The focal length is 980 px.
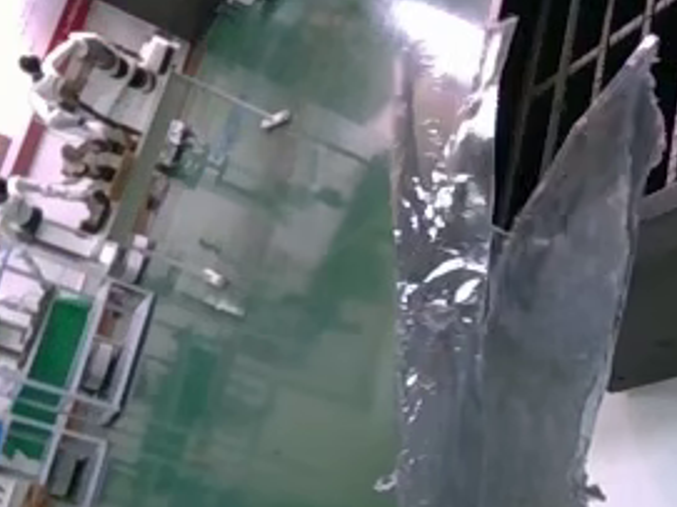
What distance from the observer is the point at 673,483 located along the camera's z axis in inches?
22.00

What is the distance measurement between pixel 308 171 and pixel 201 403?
4.198 feet

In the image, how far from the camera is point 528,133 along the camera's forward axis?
2.054 feet

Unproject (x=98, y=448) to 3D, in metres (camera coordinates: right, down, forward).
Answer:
(-1.535, 1.260, 6.304)

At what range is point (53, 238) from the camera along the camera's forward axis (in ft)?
21.748

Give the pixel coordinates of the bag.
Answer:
[513,403]

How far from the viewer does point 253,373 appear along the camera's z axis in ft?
14.125

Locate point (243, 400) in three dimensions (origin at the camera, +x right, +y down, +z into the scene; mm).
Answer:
(-410, 649, 4277)

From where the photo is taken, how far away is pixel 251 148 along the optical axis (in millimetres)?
5971

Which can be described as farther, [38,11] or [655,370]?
[38,11]

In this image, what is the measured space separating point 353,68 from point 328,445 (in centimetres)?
208.0

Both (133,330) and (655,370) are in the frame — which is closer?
(655,370)

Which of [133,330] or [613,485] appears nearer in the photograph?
[613,485]

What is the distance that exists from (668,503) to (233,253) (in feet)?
16.249

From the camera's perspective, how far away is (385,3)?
4.604 metres

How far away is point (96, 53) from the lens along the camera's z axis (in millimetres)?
4720

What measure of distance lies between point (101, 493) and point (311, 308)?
10.287ft

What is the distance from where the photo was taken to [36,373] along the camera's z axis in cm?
616.9
